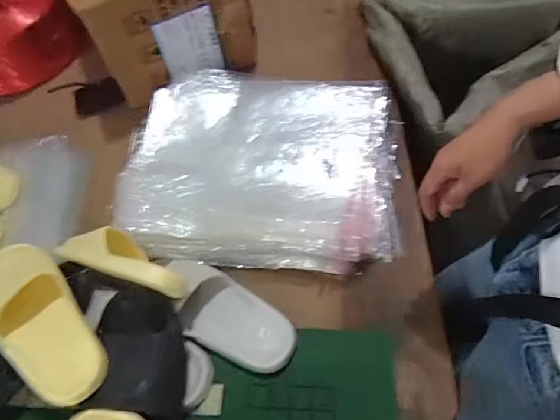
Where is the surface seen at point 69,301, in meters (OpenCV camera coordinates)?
(-0.268, 0.117, 0.523)

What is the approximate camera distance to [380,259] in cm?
64.9

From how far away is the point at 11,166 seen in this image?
0.74 m

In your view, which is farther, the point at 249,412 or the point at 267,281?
the point at 267,281

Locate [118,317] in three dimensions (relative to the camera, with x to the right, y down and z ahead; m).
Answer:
(-0.216, 0.144, 0.546)

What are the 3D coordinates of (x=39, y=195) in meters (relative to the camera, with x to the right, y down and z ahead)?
(-0.439, -0.026, 0.747)

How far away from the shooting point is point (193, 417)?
1.764ft

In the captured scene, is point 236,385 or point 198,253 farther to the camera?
point 198,253

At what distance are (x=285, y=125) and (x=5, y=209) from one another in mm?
513

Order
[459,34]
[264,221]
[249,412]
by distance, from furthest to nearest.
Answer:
[459,34]
[264,221]
[249,412]

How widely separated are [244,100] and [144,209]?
0.861 feet

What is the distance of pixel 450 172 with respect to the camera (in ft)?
1.44

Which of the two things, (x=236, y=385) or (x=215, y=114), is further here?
(x=215, y=114)

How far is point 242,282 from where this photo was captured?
636 millimetres

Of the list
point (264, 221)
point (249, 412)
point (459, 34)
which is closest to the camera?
point (249, 412)

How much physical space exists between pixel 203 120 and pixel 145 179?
14.7 centimetres

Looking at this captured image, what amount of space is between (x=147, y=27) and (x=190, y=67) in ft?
0.37

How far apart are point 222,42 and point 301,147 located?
27.2 centimetres

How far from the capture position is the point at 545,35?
2.654ft

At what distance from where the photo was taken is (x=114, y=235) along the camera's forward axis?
594 millimetres

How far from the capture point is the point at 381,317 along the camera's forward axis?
0.59 m

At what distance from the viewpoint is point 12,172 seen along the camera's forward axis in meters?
0.73

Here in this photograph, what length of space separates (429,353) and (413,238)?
0.18 metres
